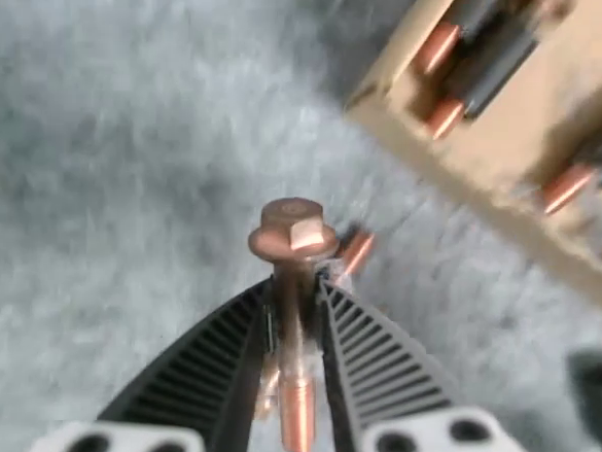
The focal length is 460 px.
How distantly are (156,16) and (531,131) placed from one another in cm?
13.8

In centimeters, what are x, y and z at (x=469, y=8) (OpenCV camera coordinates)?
(5.6, -7.2, 15.2)

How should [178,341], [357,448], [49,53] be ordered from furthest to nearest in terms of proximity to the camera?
1. [49,53]
2. [178,341]
3. [357,448]

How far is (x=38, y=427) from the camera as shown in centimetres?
15.9

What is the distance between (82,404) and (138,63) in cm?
11.7

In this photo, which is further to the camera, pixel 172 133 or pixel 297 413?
pixel 172 133

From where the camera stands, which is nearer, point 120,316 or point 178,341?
point 178,341

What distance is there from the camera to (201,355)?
0.099m

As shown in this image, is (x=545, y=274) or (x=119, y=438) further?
(x=545, y=274)

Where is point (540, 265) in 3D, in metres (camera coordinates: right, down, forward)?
(0.090, 0.015, 0.174)

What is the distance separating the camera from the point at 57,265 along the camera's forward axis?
15.8 centimetres

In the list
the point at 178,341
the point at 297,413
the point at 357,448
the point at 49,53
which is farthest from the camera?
the point at 49,53

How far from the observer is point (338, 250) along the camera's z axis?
167 mm

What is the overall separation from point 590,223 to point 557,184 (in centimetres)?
2.2

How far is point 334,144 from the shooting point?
0.542 ft

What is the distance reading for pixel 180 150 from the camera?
16.0 centimetres

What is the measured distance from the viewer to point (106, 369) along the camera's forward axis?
0.161 m

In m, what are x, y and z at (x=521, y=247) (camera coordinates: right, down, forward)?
(0.081, 0.008, 0.171)

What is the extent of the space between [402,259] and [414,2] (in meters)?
0.092

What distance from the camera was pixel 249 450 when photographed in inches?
6.59

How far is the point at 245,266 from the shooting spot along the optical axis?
6.46 inches

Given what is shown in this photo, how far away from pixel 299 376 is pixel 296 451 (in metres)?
0.028

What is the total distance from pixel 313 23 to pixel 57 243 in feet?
0.376
